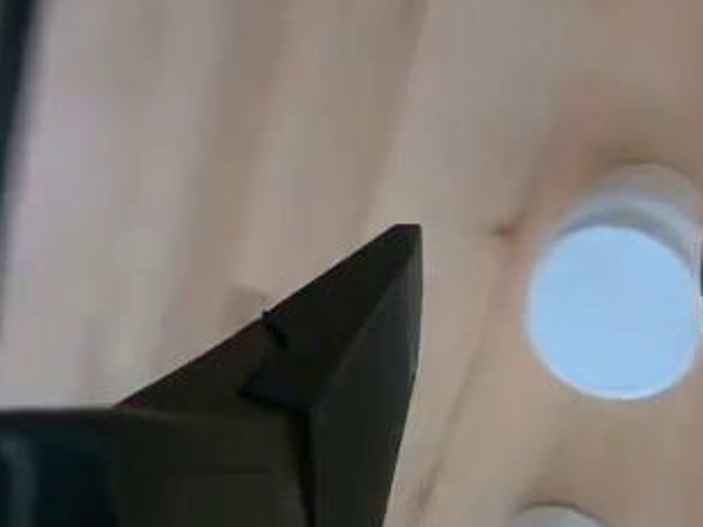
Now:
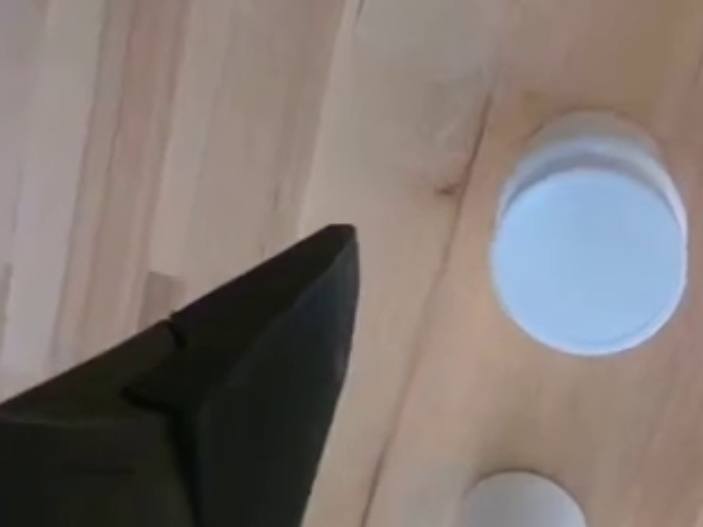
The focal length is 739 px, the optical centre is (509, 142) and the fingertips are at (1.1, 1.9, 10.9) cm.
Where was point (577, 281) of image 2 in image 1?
[601, 327]
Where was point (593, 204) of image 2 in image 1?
[620, 256]
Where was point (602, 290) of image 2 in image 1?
[623, 337]
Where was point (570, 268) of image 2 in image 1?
[595, 314]
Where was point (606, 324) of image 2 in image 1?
[629, 367]
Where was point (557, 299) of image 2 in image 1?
[580, 343]
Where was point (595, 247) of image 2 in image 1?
[620, 296]
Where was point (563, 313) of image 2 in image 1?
[593, 354]
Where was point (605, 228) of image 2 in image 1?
[630, 278]
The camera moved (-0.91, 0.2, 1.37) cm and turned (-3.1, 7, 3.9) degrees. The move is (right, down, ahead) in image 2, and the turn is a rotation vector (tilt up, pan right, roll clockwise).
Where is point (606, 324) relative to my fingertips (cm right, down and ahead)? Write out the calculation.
Same point in image 1: (629, 367)
Lens distortion: small
Without the rotation = (629, 367) rotated by (3.1, -7, -3.9) degrees = (550, 316)
Parallax in x = 550 - 606 = -56 px
Pixels from centre = 550 - 509 = 41 px
Depth = (focal length * move right - pixels from centre * move ahead) / parallax = (739 * (-0.91) - 41 * 1.37) / (-56) = (-672.49 - 56.17) / (-56) = -728.66 / (-56) = 13.0 cm
Right of the camera = (x - centre x) * depth / focal length = (606 - 509) * 13.0 / 739 = 1.7 cm
Down from the camera = (y - centre y) * depth / focal length = (324 - 142) * 13.0 / 739 = 3.2 cm
Offset = (right, down, depth) - fingertips = (1.7, 3.2, 13.0) - (1.1, 1.9, 10.9) = (0.6, 1.3, 2.1) cm
Between the fingers? no
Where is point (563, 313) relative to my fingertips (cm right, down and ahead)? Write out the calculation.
Same point in image 1: (593, 354)
Lens distortion: small
Without the rotation = (593, 354) rotated by (3.1, -7, -3.9) degrees = (514, 307)
Parallax in x = 514 - 563 = -49 px
Pixels from centre = 514 - 509 = 5 px
Depth = (focal length * move right - pixels from centre * move ahead) / parallax = (739 * (-0.91) - 5 * 1.37) / (-49) = (-672.49 - 6.85) / (-49) = -679.34 / (-49) = 13.9 cm
Right of the camera = (x - centre x) * depth / focal length = (563 - 509) * 13.9 / 739 = 1.0 cm
Down from the camera = (y - centre y) * depth / focal length = (313 - 142) * 13.9 / 739 = 3.2 cm
Offset = (right, down, depth) - fingertips = (1.0, 3.2, 13.9) - (1.1, 1.9, 10.9) = (-0.1, 1.3, 3.0) cm
Between the fingers? no
